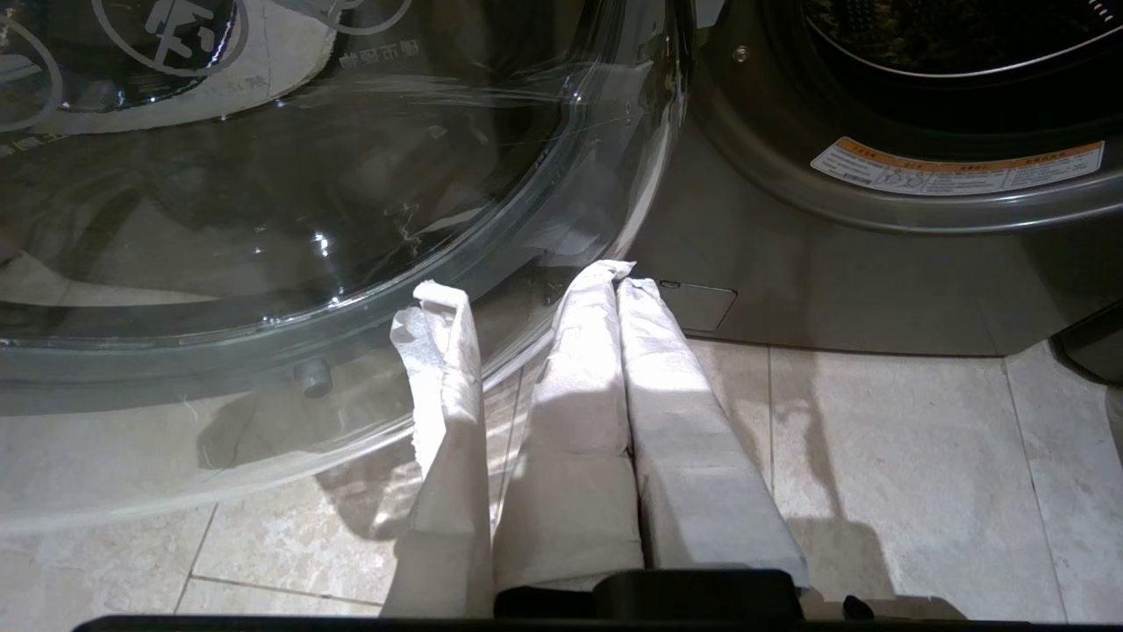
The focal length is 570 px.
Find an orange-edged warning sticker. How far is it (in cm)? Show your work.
Pixel: (957, 166)
Edges: (811, 165), (1096, 170)
Apparent size = sqrt((1096 - 811)^2 + (170 - 165)^2) = 285 px
Physical size: about 24.4 cm
Depth = focal length * physical size / apparent size = 570 * 24.4 / 285 = 48.8 cm
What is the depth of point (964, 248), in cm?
55.7
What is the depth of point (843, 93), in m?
0.45
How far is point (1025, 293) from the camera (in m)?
0.62
